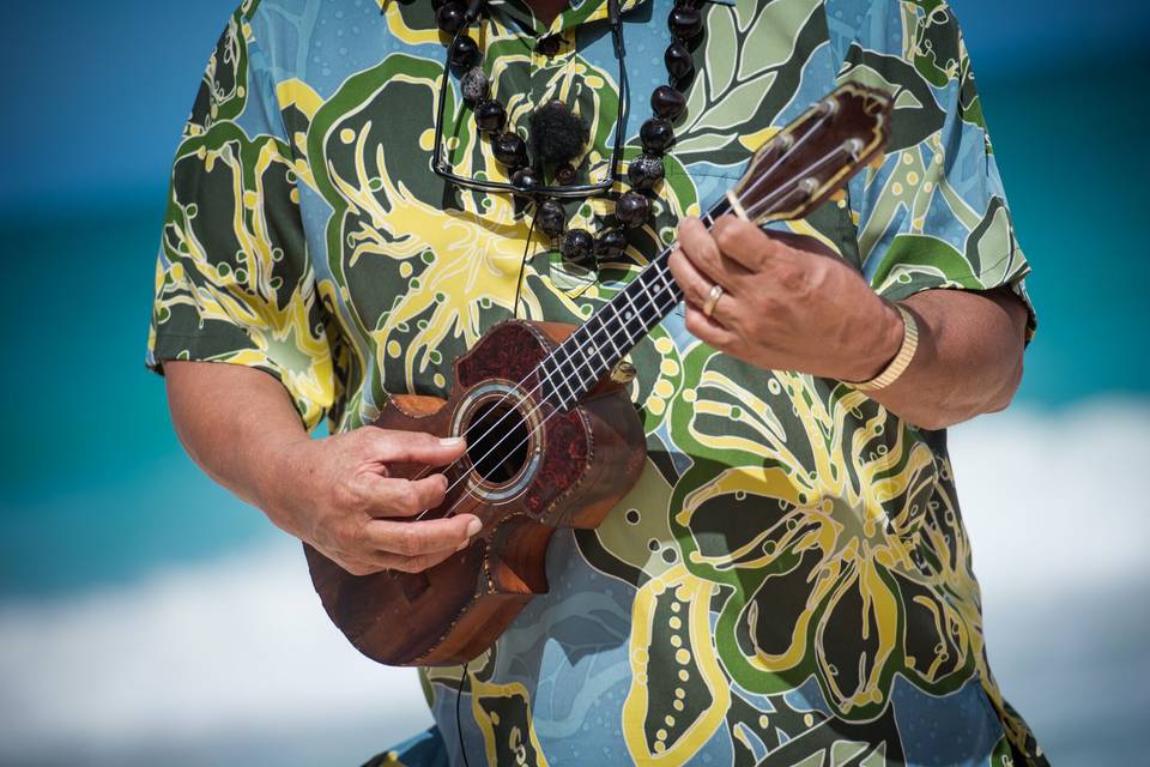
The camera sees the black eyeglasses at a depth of 1.35 m.
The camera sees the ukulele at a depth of 1.26 m.
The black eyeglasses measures 0.14 m across.
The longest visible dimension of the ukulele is 0.50 m.
